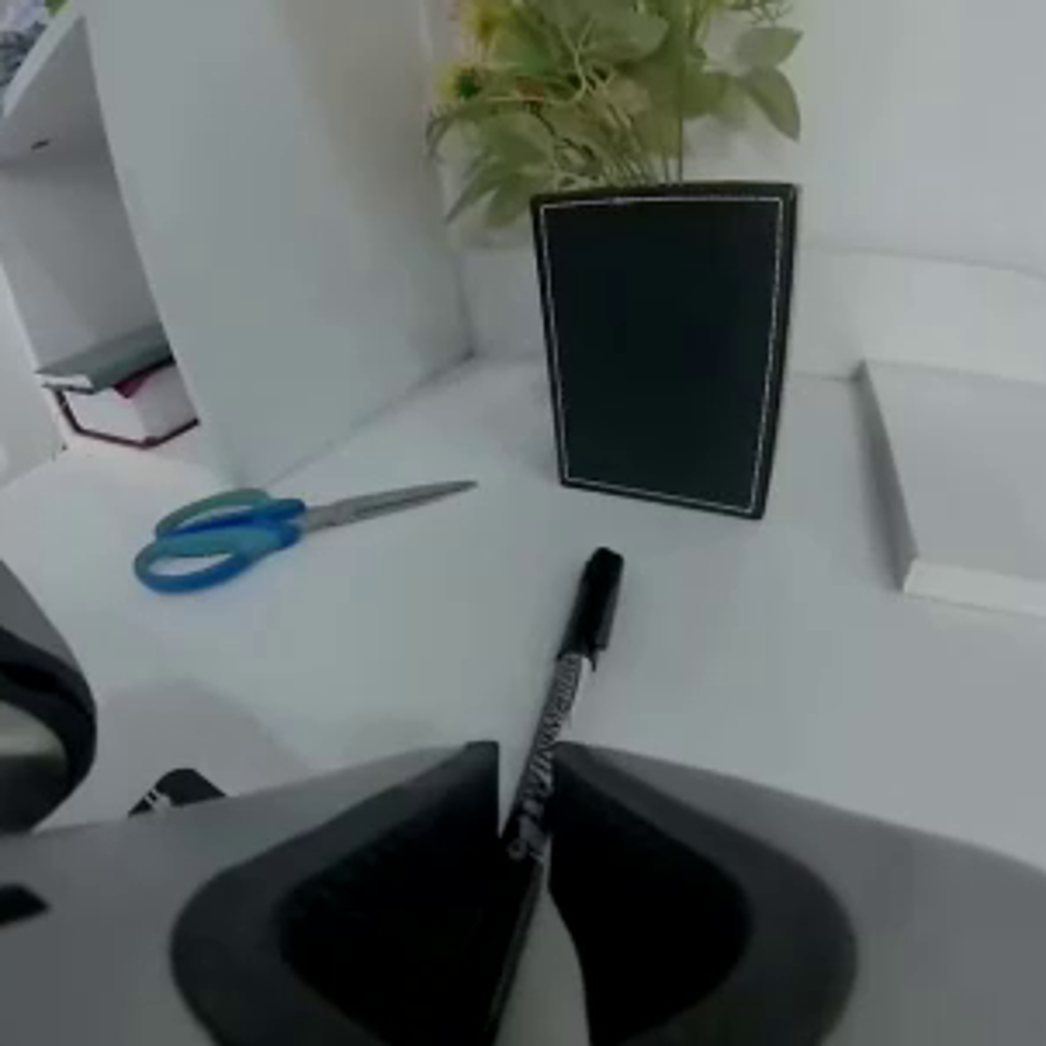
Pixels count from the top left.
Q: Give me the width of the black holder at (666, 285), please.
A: Roughly 8.4 cm.
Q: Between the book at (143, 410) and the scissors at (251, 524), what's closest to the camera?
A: The nearer one is the scissors.
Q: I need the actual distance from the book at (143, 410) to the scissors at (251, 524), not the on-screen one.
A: Roughly 15.5 cm.
